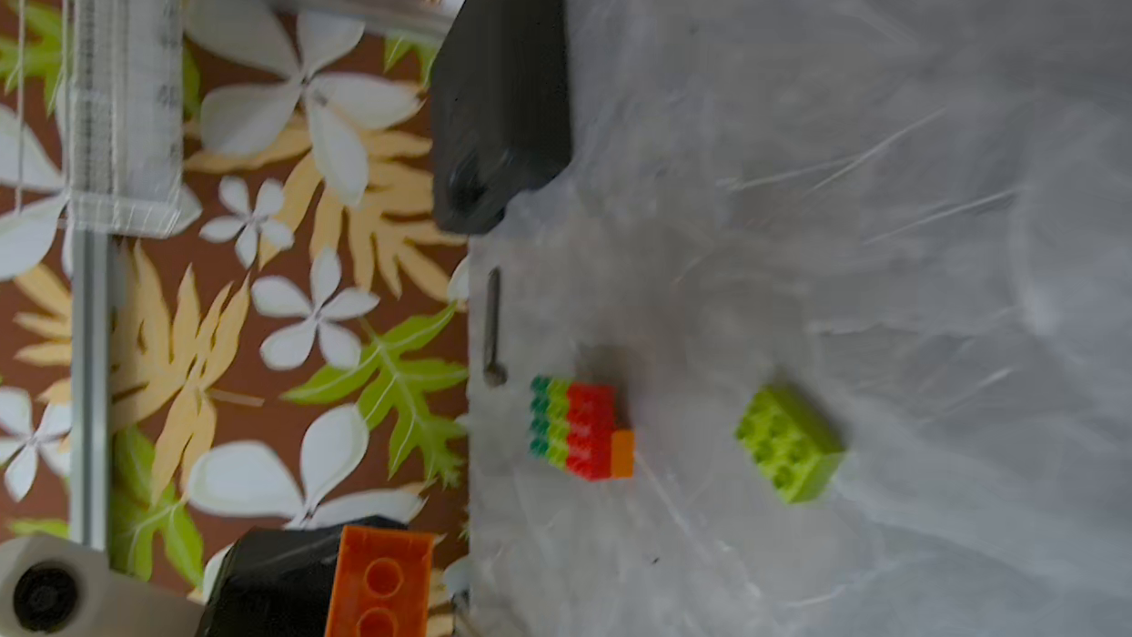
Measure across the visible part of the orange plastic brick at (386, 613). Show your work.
True size: about 2.9 cm
Endpoints: (329, 605), (427, 619)
Apparent size = sqrt((427 - 329)^2 + (619 - 605)^2) = 99 px
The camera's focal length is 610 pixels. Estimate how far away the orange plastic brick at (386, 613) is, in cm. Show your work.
Depth = focal length * true size / apparent size = 610 * 2.9 / 99 = 17.9 cm
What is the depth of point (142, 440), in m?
0.69
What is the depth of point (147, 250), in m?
0.69
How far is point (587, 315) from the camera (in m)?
0.52
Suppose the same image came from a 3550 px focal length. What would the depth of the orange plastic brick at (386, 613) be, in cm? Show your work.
Depth = focal length * true size / apparent size = 3550 * 2.9 / 99 = 104.0 cm
